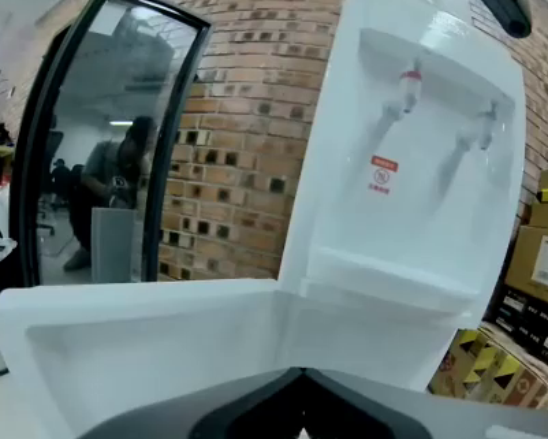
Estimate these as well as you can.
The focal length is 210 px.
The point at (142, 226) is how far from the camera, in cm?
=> 55.1 cm
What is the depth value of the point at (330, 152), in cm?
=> 22.1 cm
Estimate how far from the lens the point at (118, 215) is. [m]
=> 0.536 m
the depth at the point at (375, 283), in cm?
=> 18.9 cm
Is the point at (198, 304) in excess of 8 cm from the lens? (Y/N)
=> Y
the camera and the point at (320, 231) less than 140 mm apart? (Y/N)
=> N
